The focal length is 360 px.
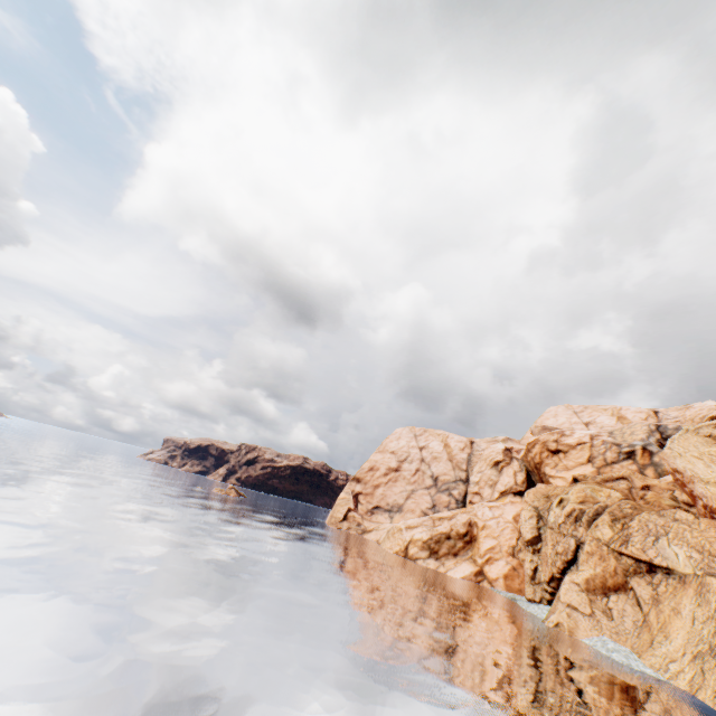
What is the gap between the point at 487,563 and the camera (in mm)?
49750

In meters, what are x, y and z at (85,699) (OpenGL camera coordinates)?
(-8.01, -10.05, -10.52)

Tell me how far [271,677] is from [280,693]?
3.38 feet

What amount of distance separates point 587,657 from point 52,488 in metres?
54.5

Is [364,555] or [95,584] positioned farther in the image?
[364,555]

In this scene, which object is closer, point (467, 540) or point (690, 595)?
point (690, 595)

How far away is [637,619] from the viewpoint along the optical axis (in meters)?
32.0

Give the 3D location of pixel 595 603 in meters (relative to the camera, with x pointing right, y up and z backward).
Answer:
(22.64, -23.39, -34.09)

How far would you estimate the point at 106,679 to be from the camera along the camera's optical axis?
38.0 ft

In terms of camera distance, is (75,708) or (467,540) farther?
(467,540)

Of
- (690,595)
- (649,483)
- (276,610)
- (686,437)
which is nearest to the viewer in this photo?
(276,610)

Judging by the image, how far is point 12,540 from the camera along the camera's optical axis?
21656 millimetres

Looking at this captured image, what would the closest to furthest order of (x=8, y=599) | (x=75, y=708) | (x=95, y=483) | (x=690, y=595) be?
(x=75, y=708), (x=8, y=599), (x=690, y=595), (x=95, y=483)

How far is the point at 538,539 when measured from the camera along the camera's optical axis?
42.5 metres

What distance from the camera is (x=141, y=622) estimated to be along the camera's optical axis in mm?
15766

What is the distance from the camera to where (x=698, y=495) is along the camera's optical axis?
39156 millimetres

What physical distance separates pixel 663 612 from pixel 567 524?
10645 mm

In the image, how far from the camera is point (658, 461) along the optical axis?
172 feet

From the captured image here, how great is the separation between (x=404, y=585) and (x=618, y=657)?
17674 mm

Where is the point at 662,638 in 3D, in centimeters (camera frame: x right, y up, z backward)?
(2476, -2276, -2908)

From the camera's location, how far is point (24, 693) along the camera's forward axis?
10.2 m

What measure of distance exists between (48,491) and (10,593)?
2967 cm

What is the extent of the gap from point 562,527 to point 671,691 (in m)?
17.4
